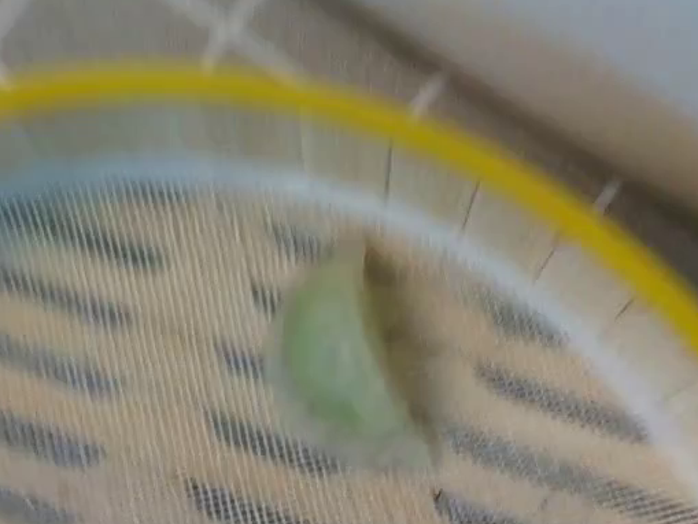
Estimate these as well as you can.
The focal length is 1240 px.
longest side of the dumpling at (336, 362) ... 0.044 meters
width of the dumpling at (336, 362) ... 0.024 meters
the dumpling at (336, 362) observed depth ... 0.268 meters
